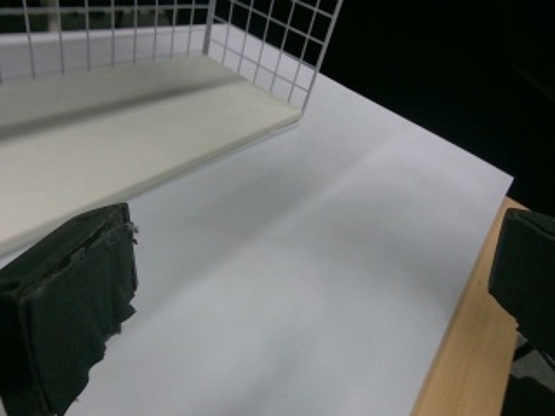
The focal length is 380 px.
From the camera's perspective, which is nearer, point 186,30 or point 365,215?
point 365,215

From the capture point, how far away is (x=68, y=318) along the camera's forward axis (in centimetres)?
6.4

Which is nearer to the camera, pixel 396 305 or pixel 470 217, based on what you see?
pixel 396 305

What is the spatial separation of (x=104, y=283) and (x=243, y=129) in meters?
0.30

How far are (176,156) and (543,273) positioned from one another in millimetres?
265

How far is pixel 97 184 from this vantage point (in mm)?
250

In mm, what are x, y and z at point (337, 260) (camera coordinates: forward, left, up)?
(276, -44, -39)

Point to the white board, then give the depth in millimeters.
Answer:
[84, 148], 272 millimeters

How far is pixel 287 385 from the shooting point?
0.20m

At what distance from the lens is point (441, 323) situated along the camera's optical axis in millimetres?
258

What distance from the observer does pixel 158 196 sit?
0.27 metres

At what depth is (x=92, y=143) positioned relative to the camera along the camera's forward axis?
0.917 ft

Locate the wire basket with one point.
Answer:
(257, 52)

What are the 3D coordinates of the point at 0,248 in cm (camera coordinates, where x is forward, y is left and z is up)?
(19.9, 14.8, -2.2)

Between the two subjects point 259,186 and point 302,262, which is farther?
point 259,186

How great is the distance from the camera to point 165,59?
0.42 meters

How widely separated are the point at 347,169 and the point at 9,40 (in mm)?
355

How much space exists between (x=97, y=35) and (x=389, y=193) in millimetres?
363

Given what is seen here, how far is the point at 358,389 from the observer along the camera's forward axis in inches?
8.05
